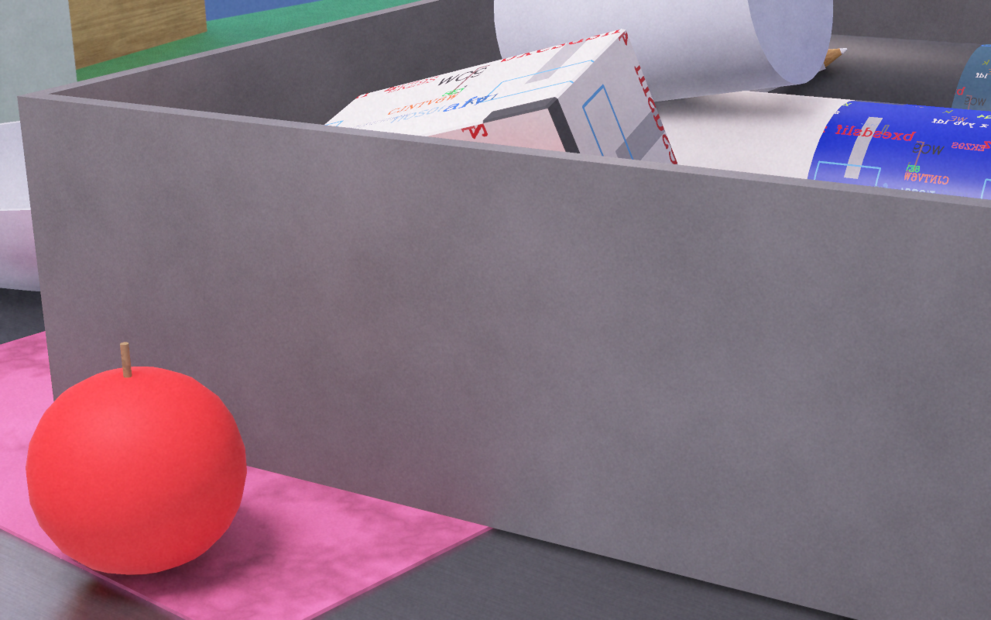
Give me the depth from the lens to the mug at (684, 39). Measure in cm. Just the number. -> 65.6
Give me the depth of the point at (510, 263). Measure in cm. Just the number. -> 50.4
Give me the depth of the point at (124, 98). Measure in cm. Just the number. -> 63.4
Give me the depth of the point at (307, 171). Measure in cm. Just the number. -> 53.7
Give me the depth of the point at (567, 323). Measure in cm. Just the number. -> 49.9
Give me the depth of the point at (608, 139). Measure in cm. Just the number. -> 58.0
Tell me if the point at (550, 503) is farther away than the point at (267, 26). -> no
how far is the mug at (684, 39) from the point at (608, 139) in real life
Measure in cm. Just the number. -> 9.5
